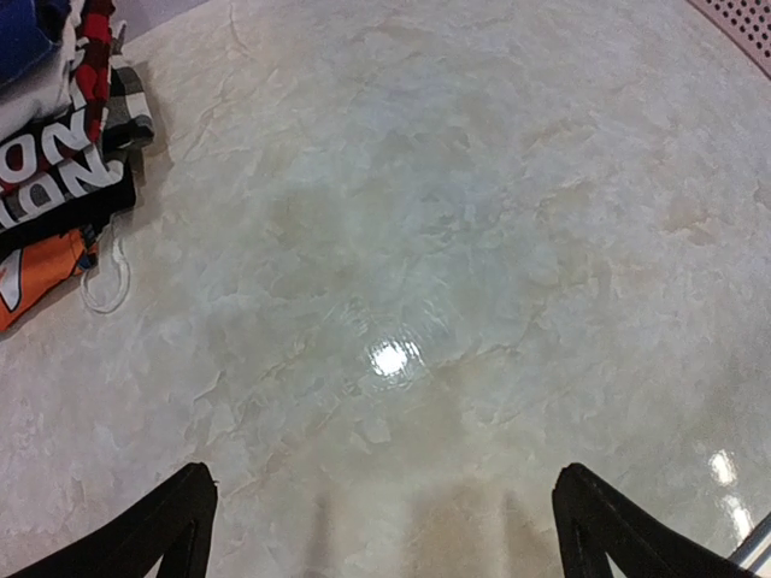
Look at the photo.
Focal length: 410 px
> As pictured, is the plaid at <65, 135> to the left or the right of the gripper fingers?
Left
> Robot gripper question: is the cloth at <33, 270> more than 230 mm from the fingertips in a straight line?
Yes
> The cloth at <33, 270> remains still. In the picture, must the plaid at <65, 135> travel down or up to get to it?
Down
